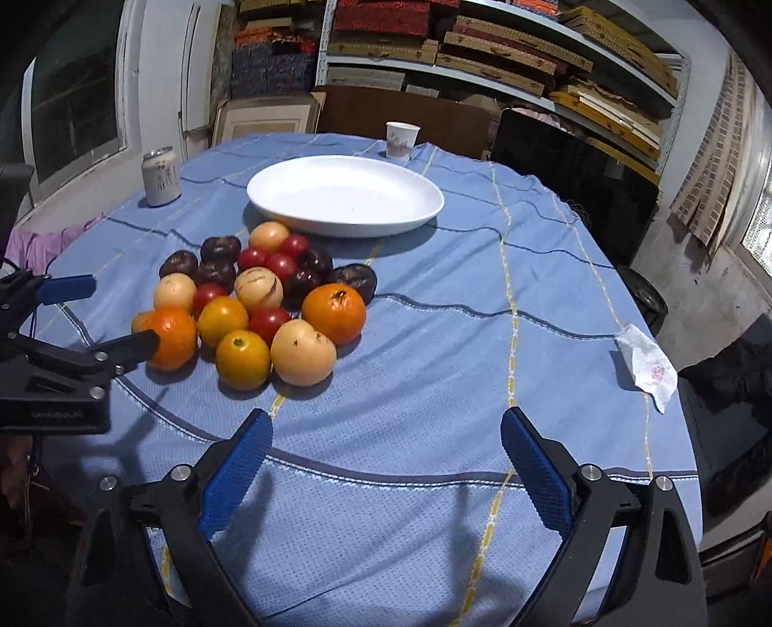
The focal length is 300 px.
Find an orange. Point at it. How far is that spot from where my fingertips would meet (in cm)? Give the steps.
Where the fingertips would meet: pixel (390, 411), depth: about 12.9 cm
Orange: pixel (333, 307), depth: about 19.3 cm
Forward = object depth - fingertip depth = 19.3 - 12.9 = 6.4 cm
Right of the fingertips: about -3.7 cm
Down from the fingertips: about -5.0 cm
Total distance = sqrt(forward^2 + right^2 + down^2) = sqrt(6.4^2 + (-3.7)^2 + (-5.0)^2) = 8.9 cm
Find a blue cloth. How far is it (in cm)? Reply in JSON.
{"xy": [360, 523], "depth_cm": 12.5}
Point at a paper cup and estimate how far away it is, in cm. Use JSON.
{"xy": [400, 136], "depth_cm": 53.2}
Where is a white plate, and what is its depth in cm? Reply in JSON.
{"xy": [331, 194], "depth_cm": 38.1}
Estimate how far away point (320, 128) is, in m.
1.232
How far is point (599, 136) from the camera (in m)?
1.003
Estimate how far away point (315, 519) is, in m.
0.124
